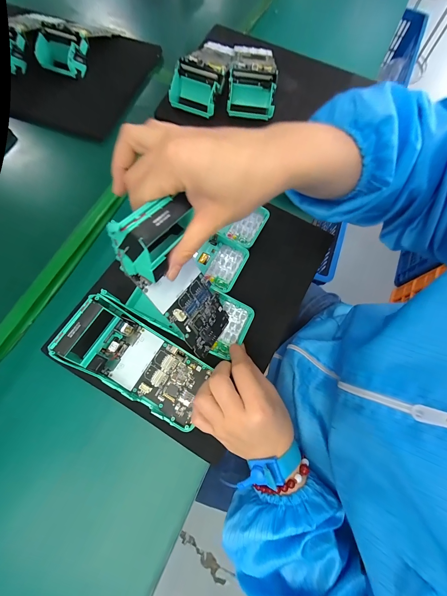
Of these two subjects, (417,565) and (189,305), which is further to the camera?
(189,305)

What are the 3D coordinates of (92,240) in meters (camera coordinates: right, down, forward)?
(-0.192, -0.084, 0.362)

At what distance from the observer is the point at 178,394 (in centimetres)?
28.4

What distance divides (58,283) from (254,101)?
0.410 m

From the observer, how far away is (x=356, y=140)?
20.5 cm

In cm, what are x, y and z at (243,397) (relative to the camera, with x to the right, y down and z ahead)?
(1.9, 9.7, 24.1)

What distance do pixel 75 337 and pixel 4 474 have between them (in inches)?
32.83

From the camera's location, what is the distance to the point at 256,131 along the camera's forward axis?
19.6cm

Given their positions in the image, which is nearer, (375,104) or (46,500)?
(375,104)

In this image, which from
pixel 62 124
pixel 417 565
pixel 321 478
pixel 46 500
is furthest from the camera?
pixel 46 500

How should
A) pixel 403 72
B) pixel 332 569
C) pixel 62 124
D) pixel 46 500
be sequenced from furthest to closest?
pixel 403 72
pixel 46 500
pixel 62 124
pixel 332 569

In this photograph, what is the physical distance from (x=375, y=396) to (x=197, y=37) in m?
1.021

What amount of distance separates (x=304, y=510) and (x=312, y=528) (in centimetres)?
1.4

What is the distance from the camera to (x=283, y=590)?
23.7 centimetres

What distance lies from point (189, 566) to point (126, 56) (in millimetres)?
2179

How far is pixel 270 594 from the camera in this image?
0.239m

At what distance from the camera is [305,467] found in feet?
0.865

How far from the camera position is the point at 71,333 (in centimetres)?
24.8

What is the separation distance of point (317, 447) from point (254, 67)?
51.8 centimetres

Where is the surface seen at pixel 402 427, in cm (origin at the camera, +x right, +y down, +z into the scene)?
(12.7, 9.2, 17.7)

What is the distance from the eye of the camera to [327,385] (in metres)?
0.331

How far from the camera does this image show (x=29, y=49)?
0.416m

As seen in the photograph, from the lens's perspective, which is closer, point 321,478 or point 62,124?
point 321,478
